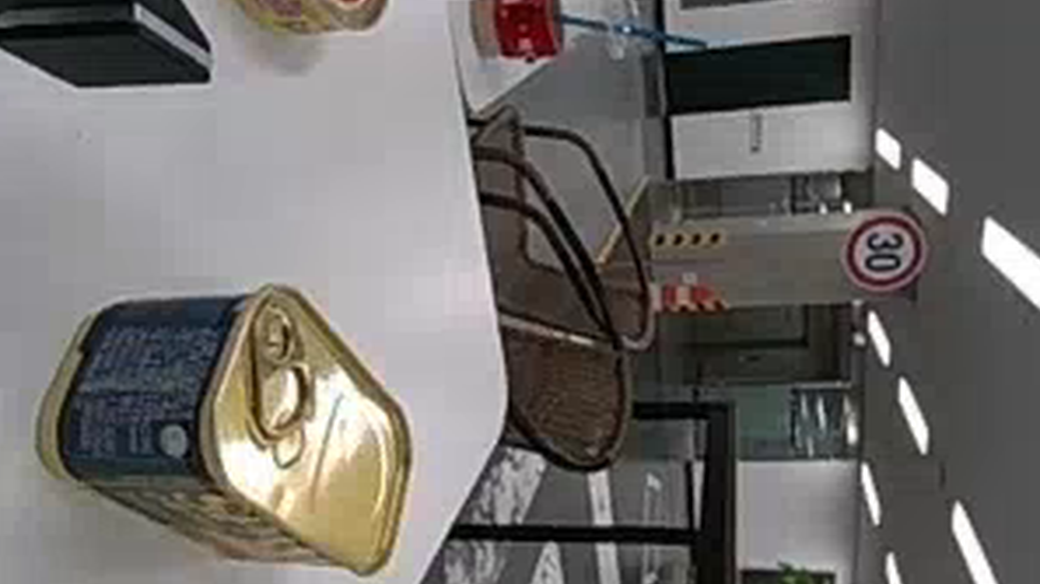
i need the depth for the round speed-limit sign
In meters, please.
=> 4.32 m.
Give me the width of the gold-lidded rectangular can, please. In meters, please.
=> 0.07 m.
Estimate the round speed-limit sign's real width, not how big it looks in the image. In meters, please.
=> 0.44 m.
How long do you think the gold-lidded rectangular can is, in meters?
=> 0.11 m.
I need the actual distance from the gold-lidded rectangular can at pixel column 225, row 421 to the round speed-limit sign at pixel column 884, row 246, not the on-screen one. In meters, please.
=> 4.57 m.
